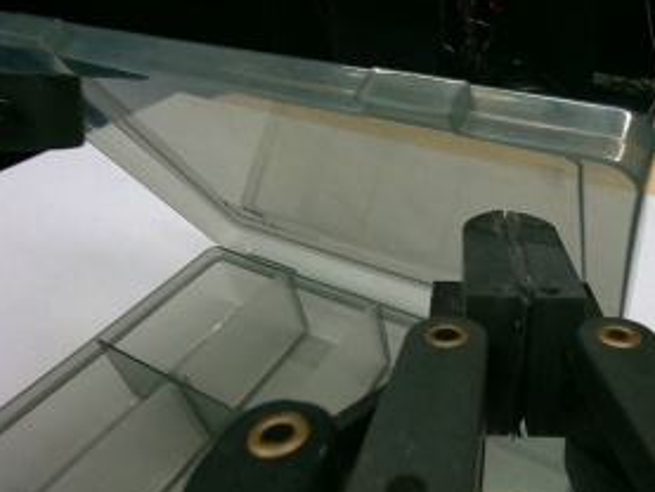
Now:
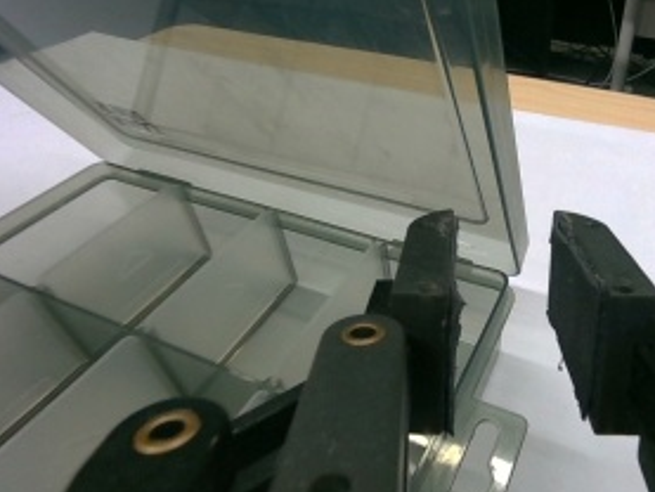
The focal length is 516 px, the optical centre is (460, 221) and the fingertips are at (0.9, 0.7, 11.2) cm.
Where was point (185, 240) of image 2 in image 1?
[293, 326]
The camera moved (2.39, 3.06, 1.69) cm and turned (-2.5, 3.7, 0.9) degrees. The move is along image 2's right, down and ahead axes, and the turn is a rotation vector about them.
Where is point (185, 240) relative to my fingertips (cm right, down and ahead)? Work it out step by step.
In image 1: (293, 326)
Lens distortion: small
Corrected for the turn = (293, 326) rotated by (2.5, -3.7, -0.9) degrees = (258, 308)
Shift in x = 258 - 185 = 73 px
Pixels from centre = 258 - 460 = -202 px
Depth = (focal length * move right - pixels from centre * move ahead) / shift = (516 * 2.39 - (-202) * 1.69) / 73 = (1233.24 - (-341.38)) / 73 = 1574.62 / 73 = 21.6 cm
Right of the camera = (x - centre x) * depth / focal length = (185 - 460) * 21.6 / 516 = -11.5 cm
Down from the camera = (y - centre y) * depth / focal length = (240 - 221) * 21.6 / 516 = 0.8 cm
From the fingertips = (right, down, depth) - fingertips = (-11.5, 0.8, 21.6) - (0.9, 0.7, 11.2) = (-12.4, 0.1, 10.4) cm
Would the fingertips close on that exact spot? no
